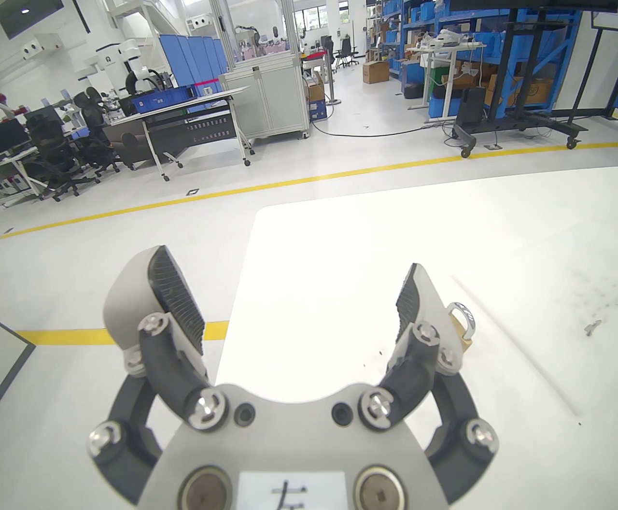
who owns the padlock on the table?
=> Can't tell who owns it from a photo.
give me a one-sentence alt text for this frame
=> A two-fingered gripper reaches over a white table in a lab with office chairs, blue shelving and yellow floor lines.
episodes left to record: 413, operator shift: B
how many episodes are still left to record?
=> There are 413 episodes left to record.
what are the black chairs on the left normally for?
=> sitting at a desk
Which is nearer to us in this shot, the silver shackle at column 466, row 316 or pixel column 465, row 283?
=> the silver shackle at column 466, row 316
Say the depth of the point at column 269, row 97.
=> 2665 mm
